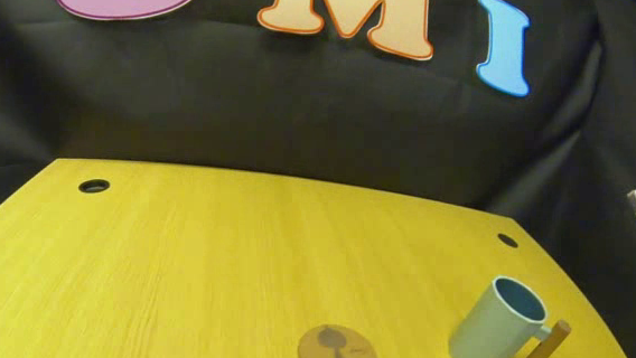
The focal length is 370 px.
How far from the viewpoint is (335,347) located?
321mm

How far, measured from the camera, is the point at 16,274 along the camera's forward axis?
0.924ft

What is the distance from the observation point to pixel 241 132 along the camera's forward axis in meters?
0.676

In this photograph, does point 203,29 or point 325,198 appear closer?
point 203,29

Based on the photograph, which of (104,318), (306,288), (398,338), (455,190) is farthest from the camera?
(455,190)

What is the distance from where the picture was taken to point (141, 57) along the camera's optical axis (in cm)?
55.9

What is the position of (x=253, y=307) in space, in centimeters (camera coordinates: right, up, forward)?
(-6.5, -15.3, 35.0)

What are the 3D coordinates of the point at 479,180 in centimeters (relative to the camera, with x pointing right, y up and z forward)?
(40.2, 2.2, 83.2)

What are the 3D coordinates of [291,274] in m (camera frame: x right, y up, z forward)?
(-0.031, -0.134, 0.428)

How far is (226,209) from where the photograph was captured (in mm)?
550

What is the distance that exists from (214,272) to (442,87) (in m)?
0.623

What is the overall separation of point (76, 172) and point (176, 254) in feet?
1.115

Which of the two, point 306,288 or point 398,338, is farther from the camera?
point 306,288

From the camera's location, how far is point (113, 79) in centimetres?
56.1

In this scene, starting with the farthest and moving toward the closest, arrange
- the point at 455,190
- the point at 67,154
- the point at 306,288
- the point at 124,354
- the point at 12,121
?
the point at 455,190
the point at 67,154
the point at 12,121
the point at 306,288
the point at 124,354

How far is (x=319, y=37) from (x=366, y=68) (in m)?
0.110

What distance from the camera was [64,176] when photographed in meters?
0.541

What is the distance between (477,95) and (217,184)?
60.6 centimetres

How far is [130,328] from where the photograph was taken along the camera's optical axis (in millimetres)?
270

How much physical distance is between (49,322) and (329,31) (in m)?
0.665

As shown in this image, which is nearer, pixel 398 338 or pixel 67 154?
pixel 398 338

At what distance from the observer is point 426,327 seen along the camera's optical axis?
1.289 feet

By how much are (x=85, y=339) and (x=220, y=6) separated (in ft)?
1.992
